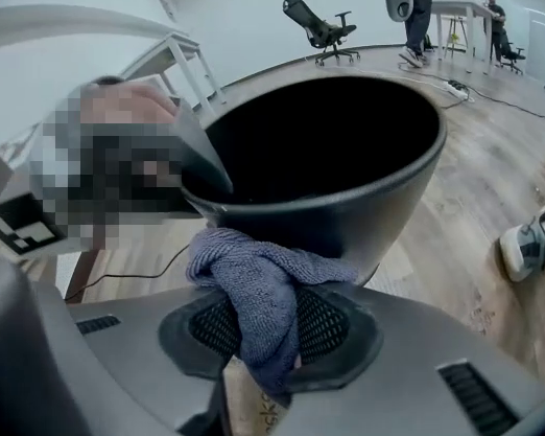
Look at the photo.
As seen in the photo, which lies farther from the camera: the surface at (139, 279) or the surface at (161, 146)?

the surface at (139, 279)

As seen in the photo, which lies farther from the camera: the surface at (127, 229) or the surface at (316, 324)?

the surface at (127, 229)

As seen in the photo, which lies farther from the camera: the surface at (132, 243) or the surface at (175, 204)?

the surface at (132, 243)

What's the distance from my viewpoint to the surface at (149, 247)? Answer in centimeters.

about 46cm

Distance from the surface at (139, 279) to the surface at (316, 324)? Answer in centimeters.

about 55cm

